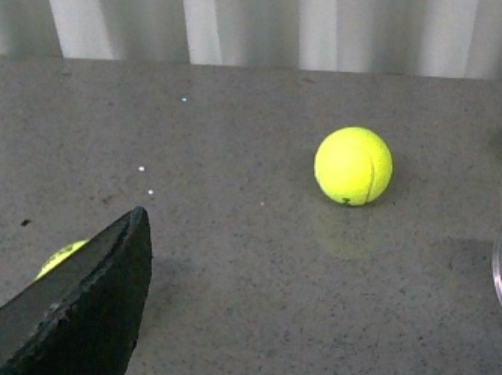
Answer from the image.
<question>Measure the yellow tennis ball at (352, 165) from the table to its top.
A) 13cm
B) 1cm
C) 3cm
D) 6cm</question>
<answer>D) 6cm</answer>
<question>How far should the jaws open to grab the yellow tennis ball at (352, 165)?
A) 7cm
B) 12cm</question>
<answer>A) 7cm</answer>
